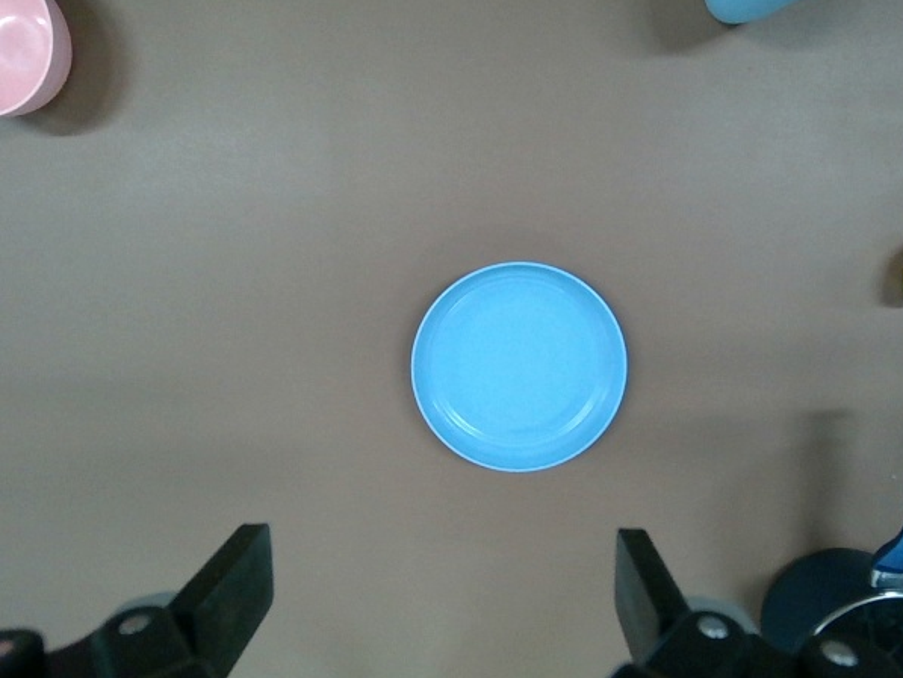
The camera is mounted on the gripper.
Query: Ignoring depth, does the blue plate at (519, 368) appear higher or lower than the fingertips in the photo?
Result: higher
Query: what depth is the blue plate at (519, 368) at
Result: 21.9 in
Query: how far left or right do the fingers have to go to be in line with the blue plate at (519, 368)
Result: 1.8 in to the right
